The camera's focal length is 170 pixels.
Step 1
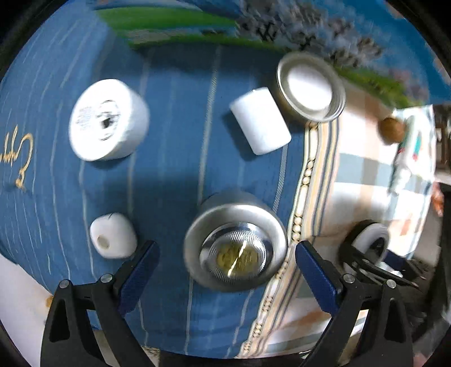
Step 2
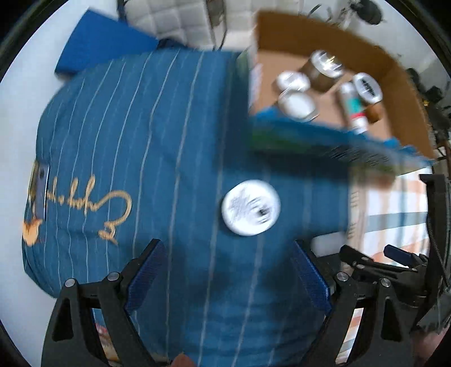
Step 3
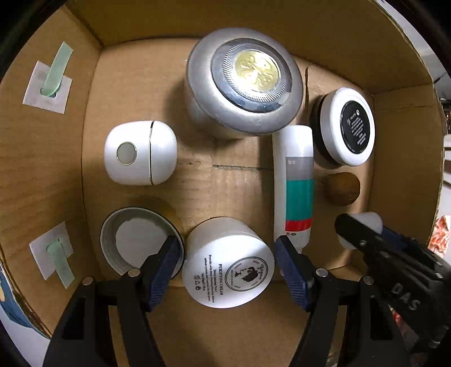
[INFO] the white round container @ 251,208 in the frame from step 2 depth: 8.3 inches
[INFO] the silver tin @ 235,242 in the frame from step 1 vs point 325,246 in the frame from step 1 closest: The silver tin @ 235,242 in the frame from step 1
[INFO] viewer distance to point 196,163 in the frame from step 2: 10.0 inches
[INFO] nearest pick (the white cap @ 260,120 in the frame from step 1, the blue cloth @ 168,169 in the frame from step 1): The white cap
